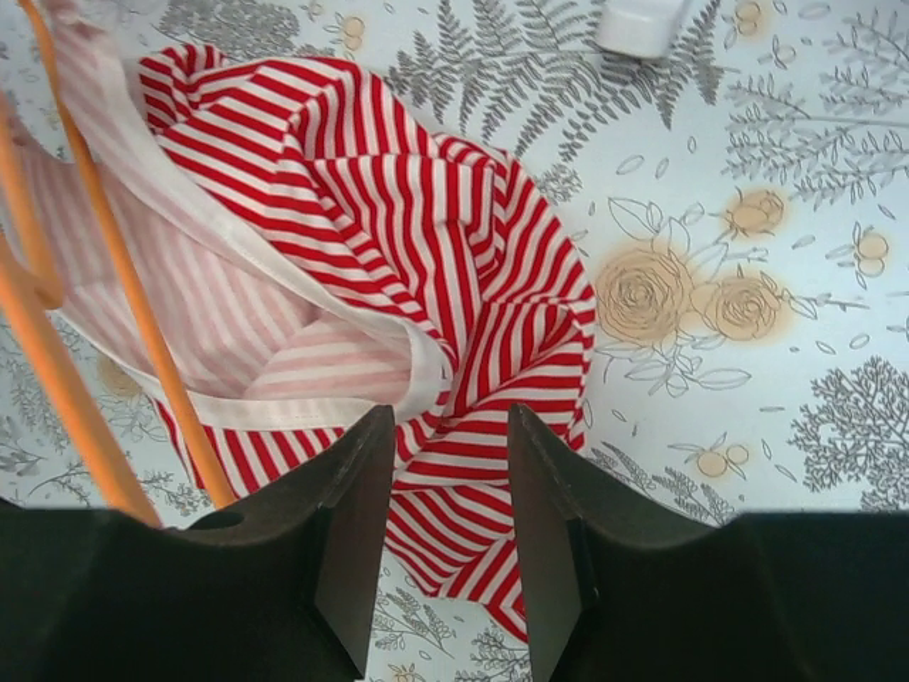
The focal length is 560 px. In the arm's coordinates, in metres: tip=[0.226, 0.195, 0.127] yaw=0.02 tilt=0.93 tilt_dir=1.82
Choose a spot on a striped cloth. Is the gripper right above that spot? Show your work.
Striped cloth: pixel (412, 226)
Spot straight below the gripper: (506, 400)
Gap right in the image ≈ -0.031 m
Gap up in the image ≈ 0.066 m
Image right, in the arm's axes = (cos(yaw), sin(yaw)) = (cos(0.02), sin(0.02)) = (1.000, 0.020)
Image up, in the arm's axes = (-sin(yaw), cos(yaw)) = (-0.020, 1.000)
Move = gap right × image right + gap up × image up = -0.031 × (1.000, 0.020) + 0.066 × (-0.020, 1.000) = (-0.032, 0.065) m
New position = tip + move = (0.226, 0.195) + (-0.032, 0.065) = (0.194, 0.260) m
Length of the move = √((-0.032)² + 0.065²) = 0.072 m
Lined up (within 0.02 m)? 0.072 ≥ 0.02, so no
